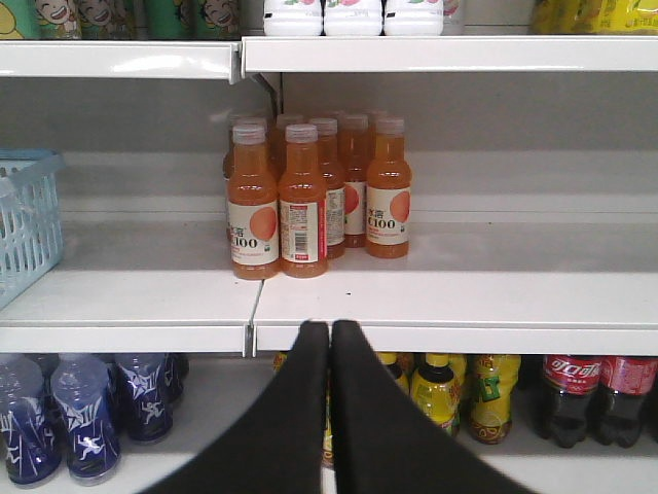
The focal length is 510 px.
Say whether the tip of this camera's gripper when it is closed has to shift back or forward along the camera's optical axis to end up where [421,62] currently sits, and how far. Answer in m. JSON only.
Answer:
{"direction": "forward", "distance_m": 0.338}

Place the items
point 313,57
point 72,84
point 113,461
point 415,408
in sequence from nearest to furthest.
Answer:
1. point 415,408
2. point 313,57
3. point 113,461
4. point 72,84

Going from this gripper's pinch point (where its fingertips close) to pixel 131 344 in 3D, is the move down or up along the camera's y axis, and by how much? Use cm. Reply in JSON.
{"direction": "down", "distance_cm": 9.5}

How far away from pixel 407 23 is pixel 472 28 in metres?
0.292

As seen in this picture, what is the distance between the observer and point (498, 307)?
0.602m

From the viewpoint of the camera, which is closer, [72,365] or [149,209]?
[72,365]

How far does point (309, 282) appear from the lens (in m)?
0.663

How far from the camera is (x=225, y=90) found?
81.8cm

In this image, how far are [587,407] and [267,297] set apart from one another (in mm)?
523

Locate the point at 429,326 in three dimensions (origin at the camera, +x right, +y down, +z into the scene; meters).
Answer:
(0.115, 0.105, 0.566)

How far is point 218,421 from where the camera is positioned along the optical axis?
0.847 meters

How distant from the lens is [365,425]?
75 millimetres

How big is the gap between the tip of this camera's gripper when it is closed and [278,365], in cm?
64.0

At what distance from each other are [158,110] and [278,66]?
1.451 feet

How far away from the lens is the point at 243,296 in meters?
0.628

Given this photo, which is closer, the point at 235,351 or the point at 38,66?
the point at 38,66

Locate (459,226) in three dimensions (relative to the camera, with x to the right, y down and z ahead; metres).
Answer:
(0.225, -0.009, 0.859)

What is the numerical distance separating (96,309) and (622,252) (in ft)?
2.380

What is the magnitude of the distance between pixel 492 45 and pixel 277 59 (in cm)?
19.3

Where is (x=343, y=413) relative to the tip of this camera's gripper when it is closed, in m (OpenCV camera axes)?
(0.003, 0.000, -0.035)

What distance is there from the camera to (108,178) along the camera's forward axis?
2.859 ft

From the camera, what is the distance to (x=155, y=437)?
80.0 cm

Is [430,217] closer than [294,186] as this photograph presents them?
No

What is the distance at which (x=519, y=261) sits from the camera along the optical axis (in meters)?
0.725

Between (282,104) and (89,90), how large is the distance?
0.306 m

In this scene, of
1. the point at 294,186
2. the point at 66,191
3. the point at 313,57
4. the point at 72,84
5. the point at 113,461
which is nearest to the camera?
the point at 313,57

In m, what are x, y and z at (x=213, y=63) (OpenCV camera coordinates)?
(-0.103, -0.155, 0.466)
